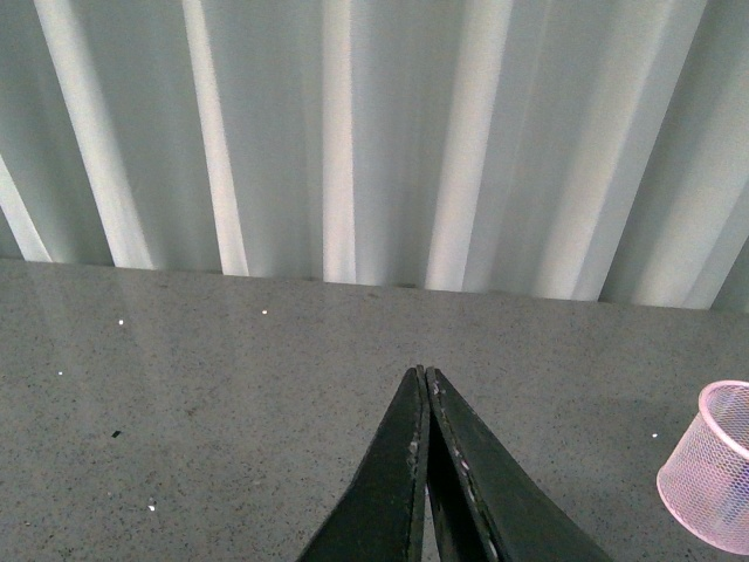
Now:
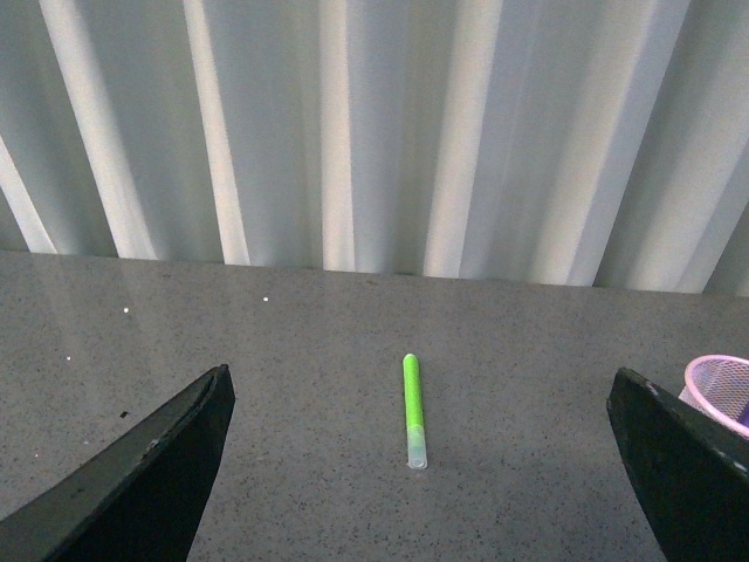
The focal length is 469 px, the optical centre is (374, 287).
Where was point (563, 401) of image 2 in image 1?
[570, 422]
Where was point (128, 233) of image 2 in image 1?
[124, 242]
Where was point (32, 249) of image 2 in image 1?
[26, 258]
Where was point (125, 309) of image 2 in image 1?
[120, 321]
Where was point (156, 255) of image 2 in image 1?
[152, 265]
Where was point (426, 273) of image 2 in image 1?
[429, 286]
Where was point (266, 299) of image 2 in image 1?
[264, 312]
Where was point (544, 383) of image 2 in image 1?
[550, 403]
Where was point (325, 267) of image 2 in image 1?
[326, 279]
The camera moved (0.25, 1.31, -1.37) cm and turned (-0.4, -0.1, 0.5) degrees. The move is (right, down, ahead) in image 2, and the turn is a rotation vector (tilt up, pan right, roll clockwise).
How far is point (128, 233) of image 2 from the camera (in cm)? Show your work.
In image 1: (124, 242)
Lens distortion: small
Without the rotation = (124, 242) rotated by (0.4, 0.1, -0.5) degrees = (124, 241)
Parallax in y = 241 - 233 = 8 px, too small to triangulate
Estimated depth ≈ 66.6 cm
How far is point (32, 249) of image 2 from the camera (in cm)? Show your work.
In image 1: (26, 258)
Lens distortion: small
Without the rotation = (26, 258) rotated by (0.4, 0.1, -0.5) degrees = (27, 258)
Parallax in y = 258 - 249 = 9 px, too small to triangulate
Estimated depth ≈ 69.1 cm
